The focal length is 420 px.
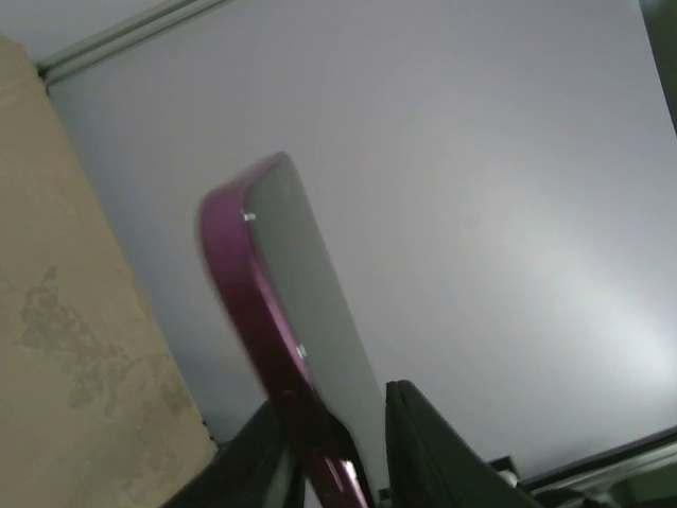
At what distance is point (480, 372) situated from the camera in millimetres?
747

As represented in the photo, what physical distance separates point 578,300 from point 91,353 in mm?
764

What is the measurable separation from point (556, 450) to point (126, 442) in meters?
0.725

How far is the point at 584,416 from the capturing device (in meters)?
0.749

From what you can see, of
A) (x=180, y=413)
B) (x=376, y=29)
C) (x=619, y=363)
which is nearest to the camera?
(x=180, y=413)

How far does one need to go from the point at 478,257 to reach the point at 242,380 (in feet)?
1.568

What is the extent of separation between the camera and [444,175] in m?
0.708

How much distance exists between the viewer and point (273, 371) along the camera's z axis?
64 millimetres

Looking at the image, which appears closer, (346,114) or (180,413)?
(180,413)

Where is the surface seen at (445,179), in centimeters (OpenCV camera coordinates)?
(18.2, -12.7, 70.9)

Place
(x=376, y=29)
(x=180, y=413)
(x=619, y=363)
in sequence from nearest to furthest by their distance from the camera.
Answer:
(x=180, y=413)
(x=376, y=29)
(x=619, y=363)

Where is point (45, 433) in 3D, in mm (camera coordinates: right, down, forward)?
(-291, 178, 407)

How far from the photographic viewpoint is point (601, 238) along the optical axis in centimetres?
71.5

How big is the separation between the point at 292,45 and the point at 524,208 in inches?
18.92

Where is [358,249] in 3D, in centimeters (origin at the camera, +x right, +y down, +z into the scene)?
(3.4, -0.7, 72.5)

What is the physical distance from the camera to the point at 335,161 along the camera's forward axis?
0.708 metres

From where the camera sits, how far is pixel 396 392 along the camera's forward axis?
83 mm

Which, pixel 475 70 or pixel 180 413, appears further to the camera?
pixel 475 70

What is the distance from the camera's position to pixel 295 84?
694 mm

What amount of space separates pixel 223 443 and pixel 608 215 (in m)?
0.806

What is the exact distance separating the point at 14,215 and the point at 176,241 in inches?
10.43

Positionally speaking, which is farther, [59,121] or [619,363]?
[619,363]

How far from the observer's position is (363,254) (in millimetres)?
726
